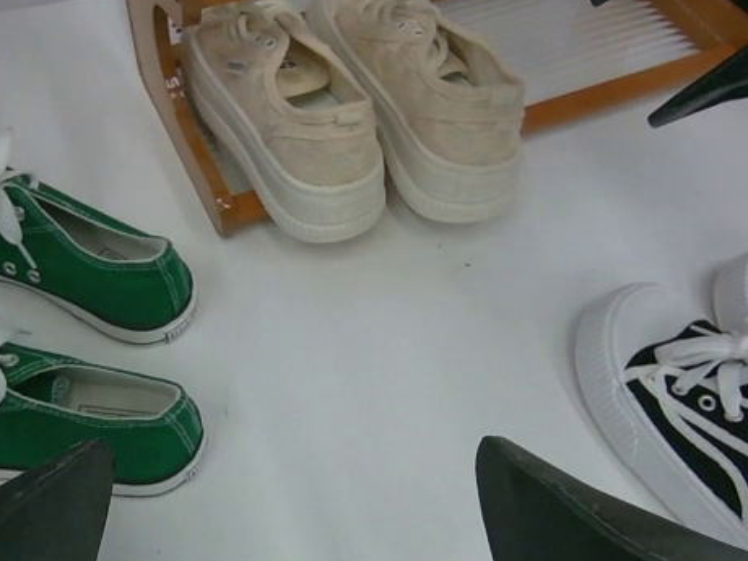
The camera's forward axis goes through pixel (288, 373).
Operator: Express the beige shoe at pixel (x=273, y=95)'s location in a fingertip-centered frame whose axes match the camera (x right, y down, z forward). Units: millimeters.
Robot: (-9, -186, 230)
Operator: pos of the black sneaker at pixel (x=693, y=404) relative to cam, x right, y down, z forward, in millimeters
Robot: (229, 17, 355)
